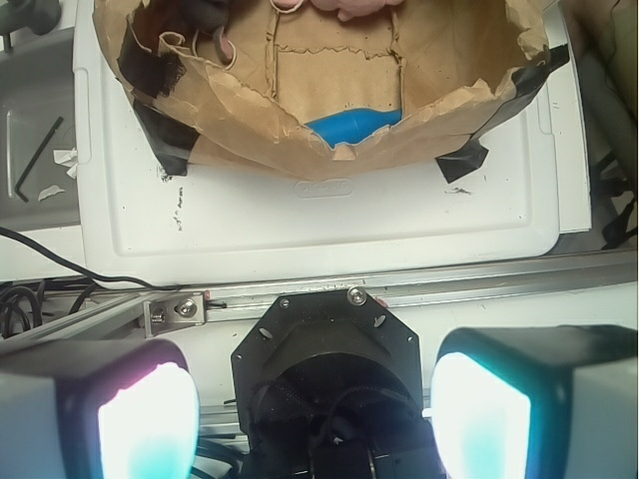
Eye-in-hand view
- the point at (330, 89) camera distance: 277 millimeters.
- the point at (126, 284) camera distance: 282 millimeters.
- the point at (63, 309) camera distance: 293 millimeters.
- the point at (66, 301) camera distance: 293 millimeters.
- the point at (214, 104) camera distance: 151 millimeters.
- the point at (68, 265) camera distance: 296 millimeters.
- the point at (330, 132) distance from lens: 254 millimeters.
